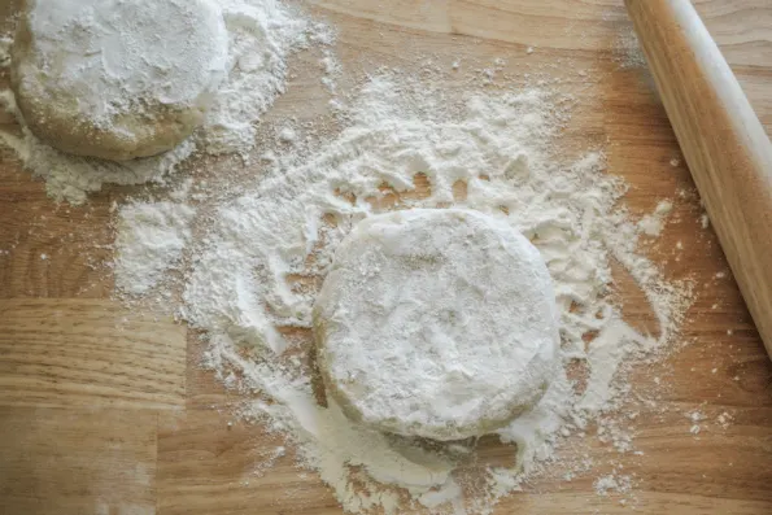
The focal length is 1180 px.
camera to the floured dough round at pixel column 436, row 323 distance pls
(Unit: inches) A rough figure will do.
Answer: 26 inches
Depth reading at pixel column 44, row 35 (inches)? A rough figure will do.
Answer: 27 inches
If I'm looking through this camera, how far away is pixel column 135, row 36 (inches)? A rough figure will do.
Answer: 27 inches
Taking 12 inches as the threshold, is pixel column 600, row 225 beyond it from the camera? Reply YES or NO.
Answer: YES
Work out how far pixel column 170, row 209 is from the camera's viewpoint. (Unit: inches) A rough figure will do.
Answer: 28 inches
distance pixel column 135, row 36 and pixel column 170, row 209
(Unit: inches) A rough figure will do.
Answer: 4 inches
